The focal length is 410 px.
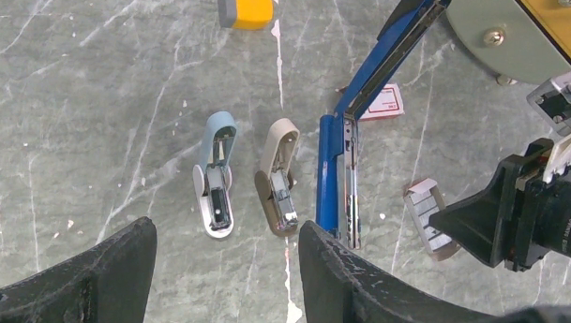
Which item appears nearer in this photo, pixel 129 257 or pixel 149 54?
pixel 129 257

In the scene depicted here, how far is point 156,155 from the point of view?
0.345m

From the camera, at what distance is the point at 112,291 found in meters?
0.093

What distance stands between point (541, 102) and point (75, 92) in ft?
1.189

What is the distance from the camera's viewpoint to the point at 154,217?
1.093ft

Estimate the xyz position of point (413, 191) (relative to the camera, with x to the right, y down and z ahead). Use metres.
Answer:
(0.138, 0.033, 0.458)

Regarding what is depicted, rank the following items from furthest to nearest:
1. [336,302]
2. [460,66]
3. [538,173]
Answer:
[460,66], [538,173], [336,302]

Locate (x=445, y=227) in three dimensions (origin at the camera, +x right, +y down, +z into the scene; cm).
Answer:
(15.6, 6.6, 41.2)

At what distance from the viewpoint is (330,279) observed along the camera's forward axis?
96 millimetres

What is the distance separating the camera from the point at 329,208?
0.403 meters

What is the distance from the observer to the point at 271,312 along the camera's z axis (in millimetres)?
364

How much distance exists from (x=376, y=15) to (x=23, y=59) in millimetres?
390

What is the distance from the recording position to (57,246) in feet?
0.961

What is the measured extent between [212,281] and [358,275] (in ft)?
0.905

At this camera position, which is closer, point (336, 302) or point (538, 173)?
point (336, 302)

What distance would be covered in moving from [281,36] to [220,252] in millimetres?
236

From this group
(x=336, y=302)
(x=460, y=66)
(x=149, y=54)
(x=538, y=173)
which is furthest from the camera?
(x=460, y=66)

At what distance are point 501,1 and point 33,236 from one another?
52.8cm

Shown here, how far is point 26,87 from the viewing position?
0.307 metres

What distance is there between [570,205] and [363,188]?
177mm

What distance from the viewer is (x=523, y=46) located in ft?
1.667

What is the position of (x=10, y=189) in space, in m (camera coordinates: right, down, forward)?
(-0.210, 0.021, 0.286)

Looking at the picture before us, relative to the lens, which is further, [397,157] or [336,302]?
[397,157]
